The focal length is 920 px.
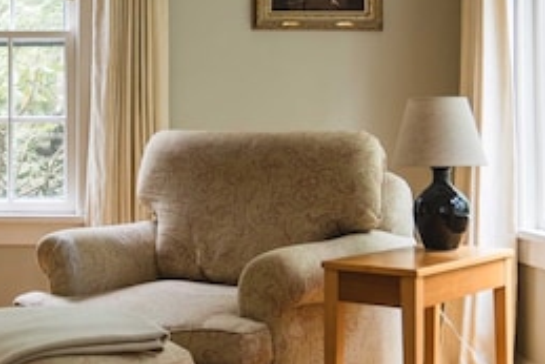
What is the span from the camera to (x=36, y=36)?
150 inches

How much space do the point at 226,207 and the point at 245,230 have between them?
0.35 feet

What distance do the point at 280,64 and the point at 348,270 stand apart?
1685mm

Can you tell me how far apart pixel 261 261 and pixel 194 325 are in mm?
245

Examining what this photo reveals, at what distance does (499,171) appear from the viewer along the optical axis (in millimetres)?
3540

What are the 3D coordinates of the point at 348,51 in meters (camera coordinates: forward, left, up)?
(3.96, -0.31, 0.55)

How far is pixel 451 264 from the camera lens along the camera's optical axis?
2.48 meters

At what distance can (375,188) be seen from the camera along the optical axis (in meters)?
2.95

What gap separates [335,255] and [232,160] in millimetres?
631

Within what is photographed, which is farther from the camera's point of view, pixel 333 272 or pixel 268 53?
pixel 268 53

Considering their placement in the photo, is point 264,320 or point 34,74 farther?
point 34,74

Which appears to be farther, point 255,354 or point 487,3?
point 487,3

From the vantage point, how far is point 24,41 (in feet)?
12.5

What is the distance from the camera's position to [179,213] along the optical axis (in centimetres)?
310

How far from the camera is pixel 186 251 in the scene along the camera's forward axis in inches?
120

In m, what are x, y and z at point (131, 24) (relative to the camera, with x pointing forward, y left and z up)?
(3.72, 0.58, 0.65)

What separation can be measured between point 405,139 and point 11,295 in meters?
1.89

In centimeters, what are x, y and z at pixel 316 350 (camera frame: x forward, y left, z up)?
(262, -12, -47)

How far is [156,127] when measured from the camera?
12.3 feet

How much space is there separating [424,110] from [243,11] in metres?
1.38

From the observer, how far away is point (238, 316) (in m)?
2.50
